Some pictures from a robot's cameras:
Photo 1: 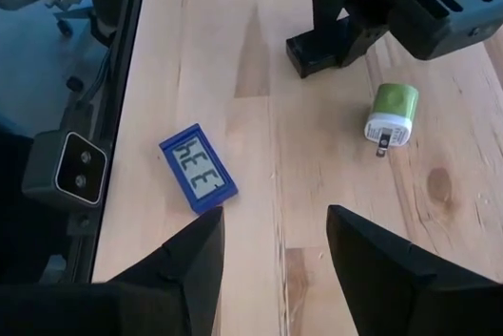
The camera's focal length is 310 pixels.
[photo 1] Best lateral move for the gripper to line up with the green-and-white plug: right.
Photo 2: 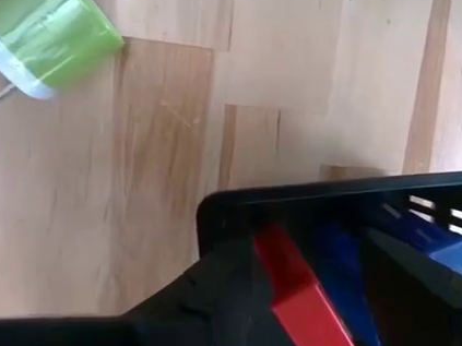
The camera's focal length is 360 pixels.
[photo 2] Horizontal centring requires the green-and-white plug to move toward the right.
